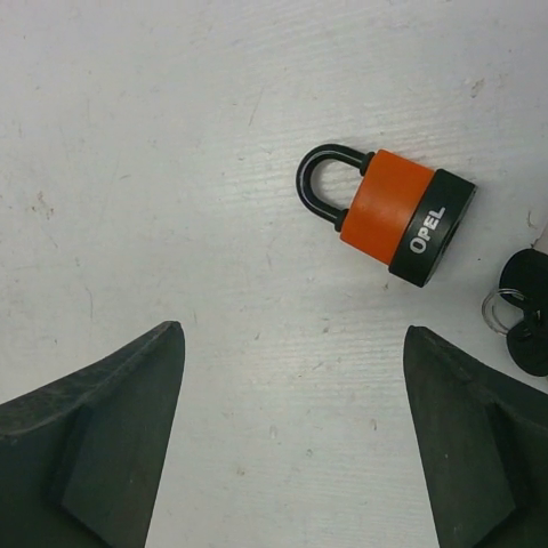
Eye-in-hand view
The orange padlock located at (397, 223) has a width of 4.0 centimeters.
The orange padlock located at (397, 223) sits 19.7 centimeters from the camera.
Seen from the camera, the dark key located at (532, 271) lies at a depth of 19.6 centimeters.
